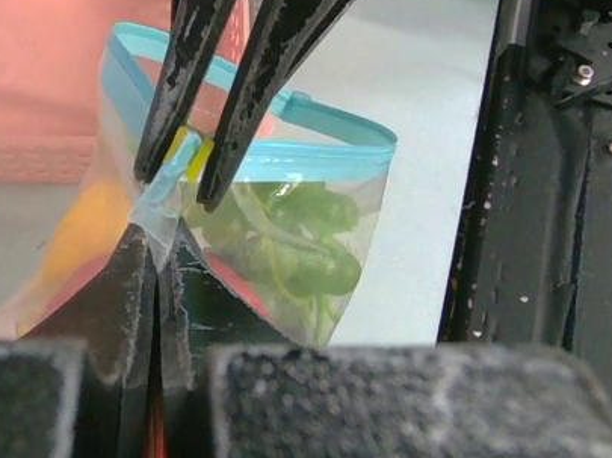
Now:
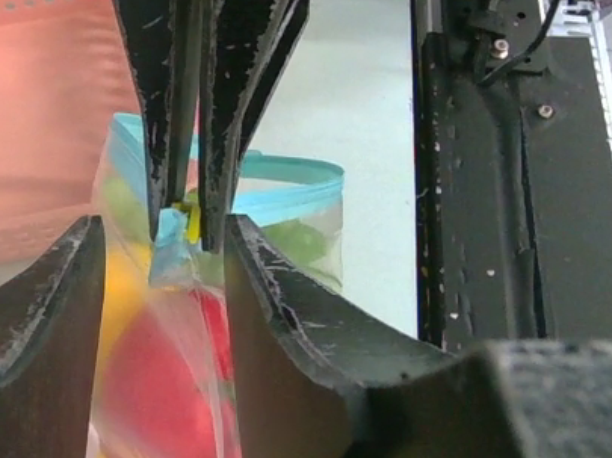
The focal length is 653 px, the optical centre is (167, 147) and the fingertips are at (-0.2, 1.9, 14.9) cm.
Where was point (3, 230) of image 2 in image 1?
[40, 148]
